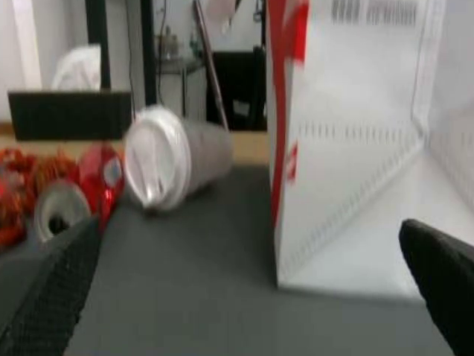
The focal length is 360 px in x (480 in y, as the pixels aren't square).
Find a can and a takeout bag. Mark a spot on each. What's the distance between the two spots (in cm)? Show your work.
Can: at (62, 205), depth ≈ 33.6 cm
Takeout bag: at (422, 56), depth ≈ 23.2 cm
Gap in the image plane ≈ 28.7 cm
Depth gap = 33.6 − 23.2 = 10.4 cm
Distance = √(gap in the image plane² + depth gap²) = √(28.7² + 10.4²) = 30.5 cm
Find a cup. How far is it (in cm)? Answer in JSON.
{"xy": [176, 155], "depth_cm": 39.5}
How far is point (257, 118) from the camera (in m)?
2.478
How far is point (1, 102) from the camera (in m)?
0.821
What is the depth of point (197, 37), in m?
2.745
